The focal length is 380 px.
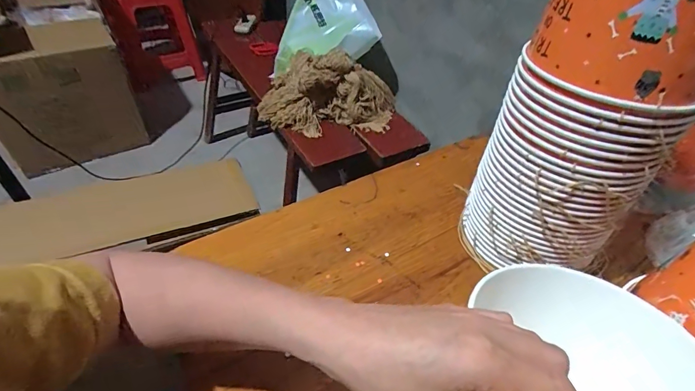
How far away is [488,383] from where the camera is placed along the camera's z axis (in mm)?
178

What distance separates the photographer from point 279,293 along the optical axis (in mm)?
254

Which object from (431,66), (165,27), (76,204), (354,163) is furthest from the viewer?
(165,27)

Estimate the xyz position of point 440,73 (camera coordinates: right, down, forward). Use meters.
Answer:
(0.270, -0.352, 1.100)

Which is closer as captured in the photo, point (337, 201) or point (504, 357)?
point (504, 357)

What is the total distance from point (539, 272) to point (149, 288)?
0.993 ft

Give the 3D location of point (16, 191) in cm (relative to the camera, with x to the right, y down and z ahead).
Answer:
(-95.3, -1.1, 113.3)

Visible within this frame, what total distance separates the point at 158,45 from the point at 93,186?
4.201 feet

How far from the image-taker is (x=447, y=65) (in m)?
1.074

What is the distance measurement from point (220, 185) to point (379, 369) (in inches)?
61.20

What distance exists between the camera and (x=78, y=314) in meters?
0.255

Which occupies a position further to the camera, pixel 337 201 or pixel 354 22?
pixel 354 22

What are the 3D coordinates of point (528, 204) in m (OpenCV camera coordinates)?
(0.190, 0.010, 0.393)

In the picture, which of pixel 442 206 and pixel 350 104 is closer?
pixel 442 206

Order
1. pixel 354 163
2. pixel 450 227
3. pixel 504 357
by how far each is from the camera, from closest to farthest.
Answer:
pixel 504 357, pixel 450 227, pixel 354 163

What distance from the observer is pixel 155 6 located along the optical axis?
7.047 feet

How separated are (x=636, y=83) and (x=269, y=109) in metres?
0.890

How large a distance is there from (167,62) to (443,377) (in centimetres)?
234.7

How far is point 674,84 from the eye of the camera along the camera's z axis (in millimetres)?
279

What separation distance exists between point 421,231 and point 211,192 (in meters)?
1.315

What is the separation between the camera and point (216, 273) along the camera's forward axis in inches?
11.15

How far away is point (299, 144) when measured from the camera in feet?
3.412

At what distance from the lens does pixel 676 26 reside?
0.259 m
